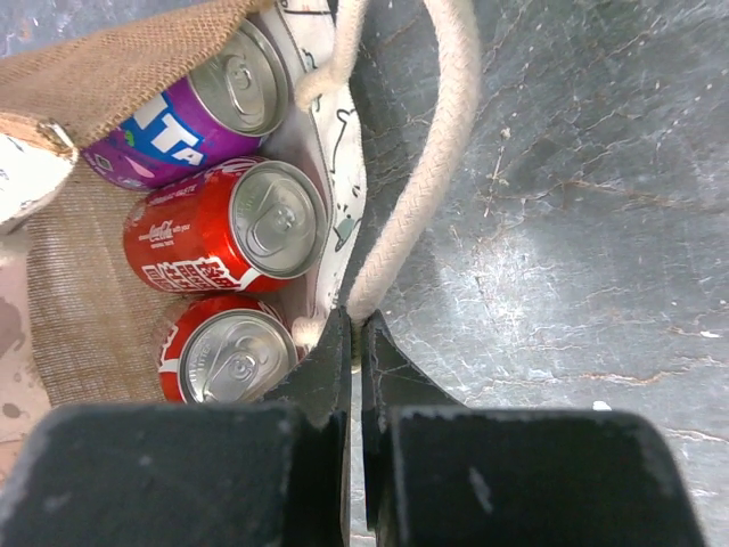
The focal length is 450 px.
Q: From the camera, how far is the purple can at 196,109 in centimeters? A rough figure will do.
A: 18cm
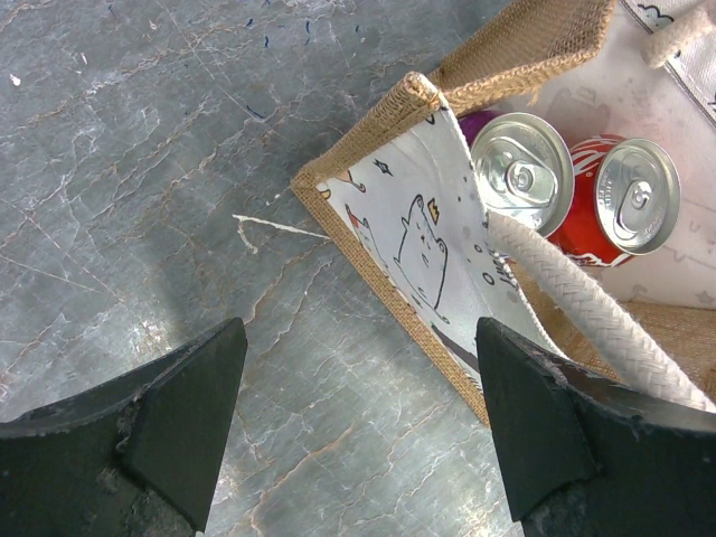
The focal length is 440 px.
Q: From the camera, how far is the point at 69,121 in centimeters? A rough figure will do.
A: 22cm
